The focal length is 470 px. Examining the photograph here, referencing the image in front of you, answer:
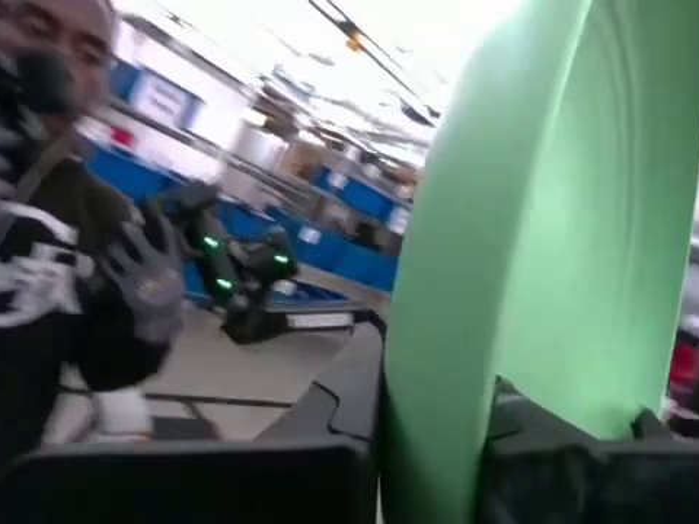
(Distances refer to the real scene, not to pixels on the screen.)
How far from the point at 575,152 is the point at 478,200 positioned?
4.26 inches

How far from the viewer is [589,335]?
180 mm

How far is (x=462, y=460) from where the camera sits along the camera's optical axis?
0.063 m

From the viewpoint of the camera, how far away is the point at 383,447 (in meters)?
0.073

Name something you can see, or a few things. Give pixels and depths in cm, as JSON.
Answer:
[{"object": "person", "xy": [9, 262], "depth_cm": 43.8}]

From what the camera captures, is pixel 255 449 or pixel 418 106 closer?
pixel 255 449

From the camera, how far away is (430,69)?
11.123 feet

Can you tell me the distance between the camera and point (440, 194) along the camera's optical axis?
7.3cm

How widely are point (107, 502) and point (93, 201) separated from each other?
542 mm

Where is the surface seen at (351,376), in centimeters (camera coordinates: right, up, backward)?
(0.0, -1.9, -7.8)

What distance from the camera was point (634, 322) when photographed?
194 mm

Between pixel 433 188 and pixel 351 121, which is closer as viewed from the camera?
pixel 433 188

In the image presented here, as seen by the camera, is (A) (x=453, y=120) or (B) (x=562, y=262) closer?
(A) (x=453, y=120)

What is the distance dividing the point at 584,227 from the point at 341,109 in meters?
3.527

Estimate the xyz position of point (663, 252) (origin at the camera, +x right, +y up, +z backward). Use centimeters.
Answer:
(12.8, 0.4, -19.2)

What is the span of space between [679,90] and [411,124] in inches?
140.65

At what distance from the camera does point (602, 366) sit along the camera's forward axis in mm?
186

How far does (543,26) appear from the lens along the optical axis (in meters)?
0.072
